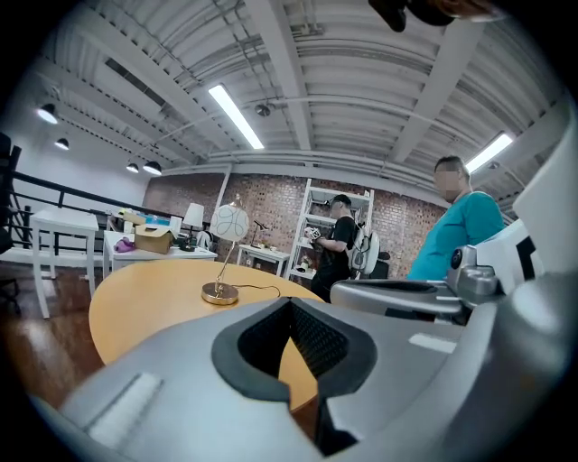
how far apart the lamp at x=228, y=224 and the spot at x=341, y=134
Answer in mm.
2560 mm
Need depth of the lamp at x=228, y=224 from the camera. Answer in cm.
40.2 cm
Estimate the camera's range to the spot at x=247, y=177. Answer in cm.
307.2 cm
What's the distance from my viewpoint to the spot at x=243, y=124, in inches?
59.5 in
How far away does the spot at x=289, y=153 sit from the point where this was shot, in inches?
95.8 in
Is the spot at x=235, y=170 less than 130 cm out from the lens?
nope
